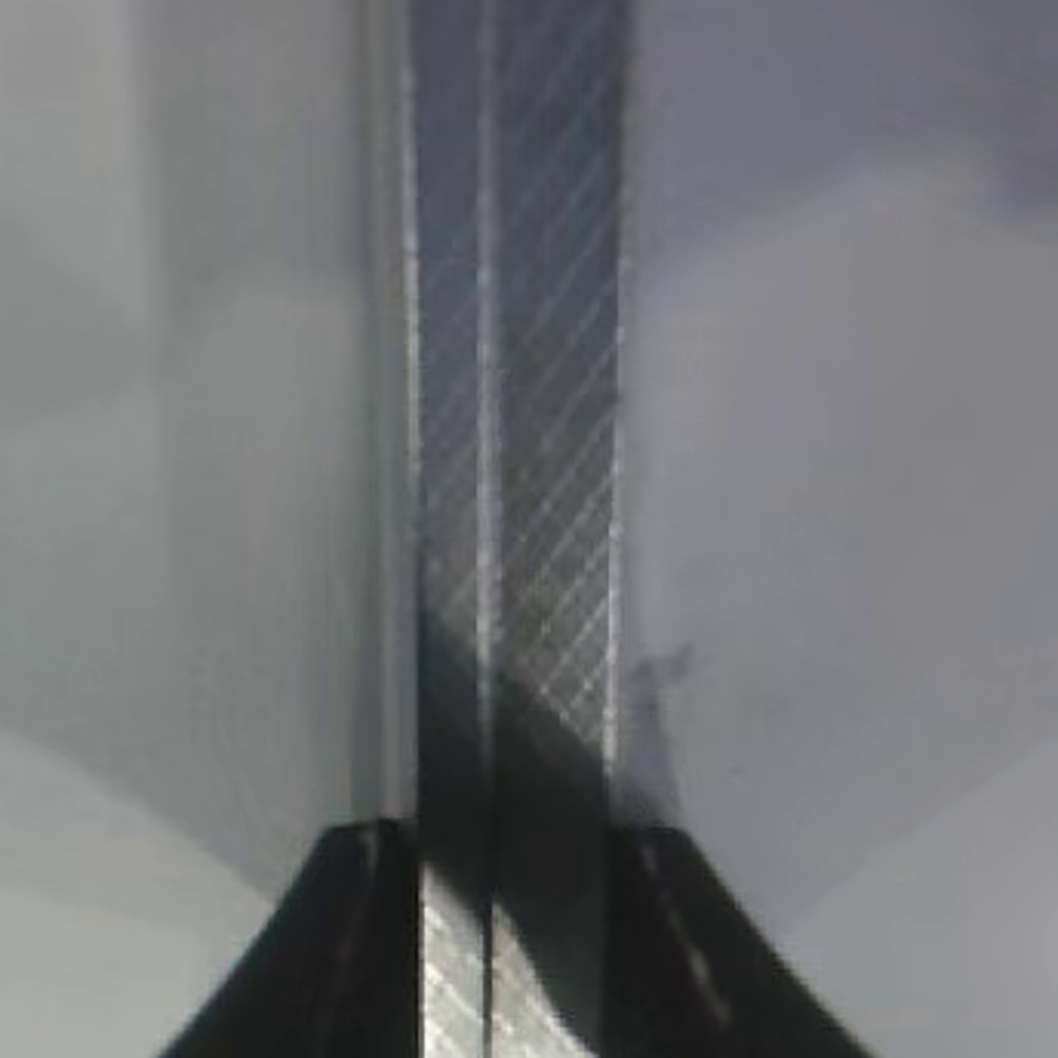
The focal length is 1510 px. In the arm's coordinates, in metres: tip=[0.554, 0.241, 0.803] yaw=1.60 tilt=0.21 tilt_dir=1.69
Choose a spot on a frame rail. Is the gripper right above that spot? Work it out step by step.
Frame rail: at (527, 465)
Spot straight below the gripper: (489, 896)
Error right in the picture: about 0.003 m
Error up in the picture: about 0.037 m
Picture right, in the arm's axes = (cos(yaw), sin(yaw)) = (cos(1.60), sin(1.60)) = (-0.029, 1.000)
Picture up, in the arm's axes = (-sin(yaw), cos(yaw)) = (-1.000, -0.029)
Move = error right * picture right + error up * picture up = 0.003 * (-0.029, 1.000) + 0.037 * (-1.000, -0.029) = (-0.037, 0.002) m
Target = tip + move = (0.554, 0.241) + (-0.037, 0.002) = (0.517, 0.243) m
Distance to move = sqrt((-0.037)^2 + 0.002^2) = 0.037 m
Lined up (within 0.02 m)? 0.037 >= 0.02, so no
